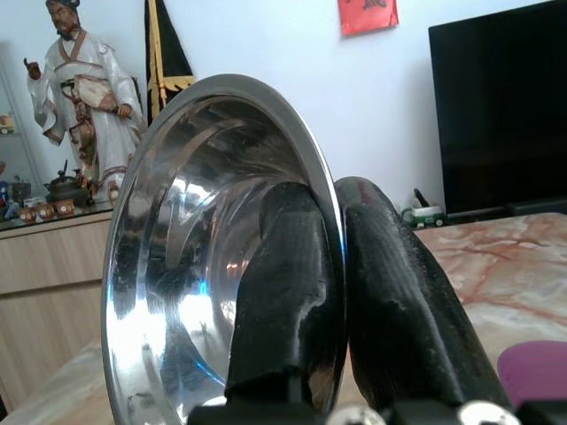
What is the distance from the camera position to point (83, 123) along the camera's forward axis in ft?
3.990

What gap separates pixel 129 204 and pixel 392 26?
48.20 inches

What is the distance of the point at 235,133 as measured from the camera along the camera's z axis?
138mm

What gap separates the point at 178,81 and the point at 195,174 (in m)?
1.188

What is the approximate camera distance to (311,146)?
81 millimetres

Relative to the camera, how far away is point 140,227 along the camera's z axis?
17.3 centimetres

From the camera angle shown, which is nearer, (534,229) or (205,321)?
(205,321)

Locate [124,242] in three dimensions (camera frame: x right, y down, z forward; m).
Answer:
(-0.077, 0.017, 0.172)

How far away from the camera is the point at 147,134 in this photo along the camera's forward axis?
0.150 metres

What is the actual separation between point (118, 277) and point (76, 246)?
0.929 meters

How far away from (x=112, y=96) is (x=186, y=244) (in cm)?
122.4

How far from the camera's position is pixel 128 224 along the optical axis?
172mm

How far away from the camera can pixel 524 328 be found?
0.400 m

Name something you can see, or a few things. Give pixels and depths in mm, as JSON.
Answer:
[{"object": "statue", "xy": [84, 96], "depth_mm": 1178}]

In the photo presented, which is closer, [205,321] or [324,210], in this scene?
[324,210]

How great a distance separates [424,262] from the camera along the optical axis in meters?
0.064

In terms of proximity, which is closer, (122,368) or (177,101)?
(177,101)

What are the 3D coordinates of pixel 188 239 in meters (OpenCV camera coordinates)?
(-0.046, 0.015, 0.170)
